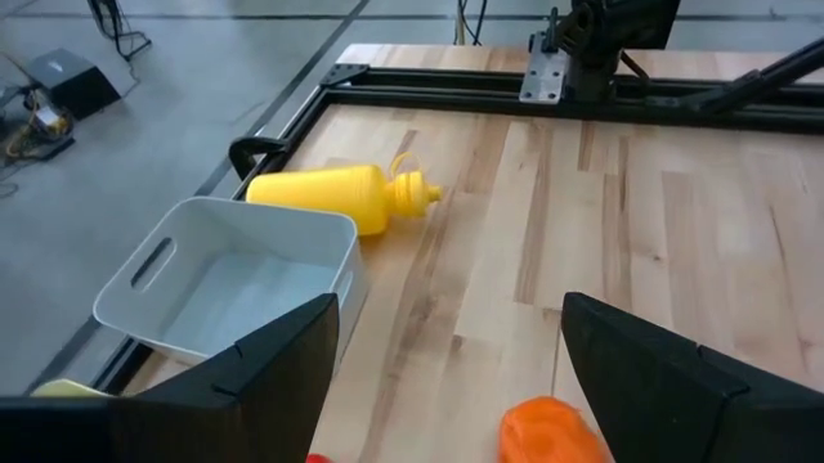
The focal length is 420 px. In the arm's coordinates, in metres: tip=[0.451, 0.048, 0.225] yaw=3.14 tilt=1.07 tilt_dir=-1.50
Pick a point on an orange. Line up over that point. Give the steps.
Orange: at (554, 435)
Spot straight below the gripper: below the image
Gap right in the image: about 0.049 m
Gap up in the image: about 0.014 m
Image right, in the arm's axes = (cos(yaw), sin(yaw)) = (cos(3.14), sin(3.14)) = (-1.000, 0.002)
Image up, in the arm's axes = (-sin(yaw), cos(yaw)) = (-0.002, -1.000)
Move = gap right * image right + gap up * image up = 0.049 * (-1.000, 0.002) + 0.014 * (-0.002, -1.000) = (-0.049, -0.014) m
Goal = tip + move = (0.451, 0.048) + (-0.049, -0.014) = (0.402, 0.034) m
Length of the move = sqrt((-0.049)^2 + (-0.014)^2) = 0.051 m
Lined up before the move (within 0.02 m)? 0.051 >= 0.02, so no
